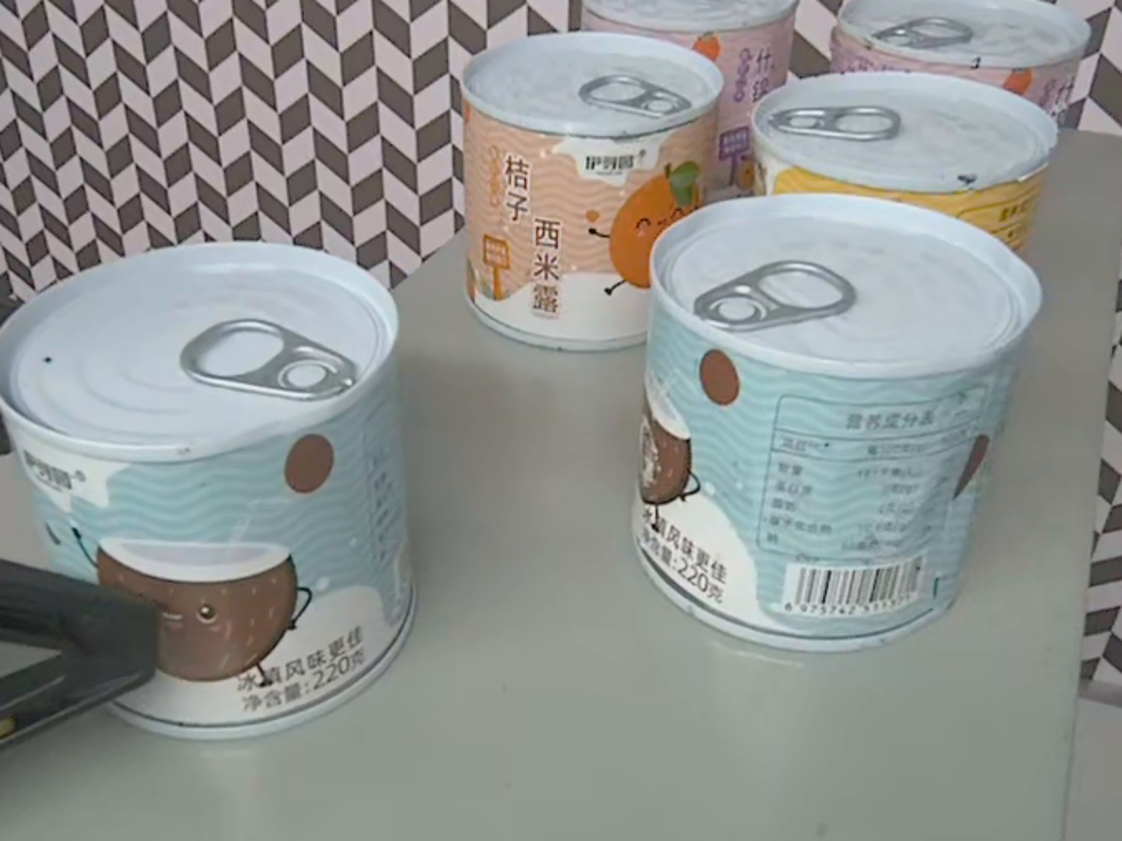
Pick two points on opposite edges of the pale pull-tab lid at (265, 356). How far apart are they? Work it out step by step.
Actual size ≈ 3.4 cm
Edges: (187, 342), (358, 374)
Size in the image = √((358 - 187)² + (374 - 342)²) = 174 px
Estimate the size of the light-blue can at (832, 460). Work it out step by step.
Actual size ≈ 9.1 cm
Edges: (817, 649), (854, 196)
Size in the image = √((854 - 817)² + (649 - 196)²) = 455 px
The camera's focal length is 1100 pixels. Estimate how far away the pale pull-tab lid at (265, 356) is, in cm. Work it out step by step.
Distance from the camera = focal length · actual size / size in the image = 1100 · 3.4 / 174 = 21.5 cm
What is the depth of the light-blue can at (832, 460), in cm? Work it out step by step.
Distance from the camera = focal length · actual size / size in the image = 1100 · 9.1 / 455 = 22.0 cm
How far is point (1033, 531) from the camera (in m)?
0.255
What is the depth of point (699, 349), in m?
0.210
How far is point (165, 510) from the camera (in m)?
0.187
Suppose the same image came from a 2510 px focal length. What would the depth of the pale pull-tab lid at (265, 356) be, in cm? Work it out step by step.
Distance from the camera = focal length · actual size / size in the image = 2510 · 3.4 / 174 = 49.0 cm
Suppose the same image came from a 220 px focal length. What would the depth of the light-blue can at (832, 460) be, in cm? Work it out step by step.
Distance from the camera = focal length · actual size / size in the image = 220 · 9.1 / 455 = 4.4 cm
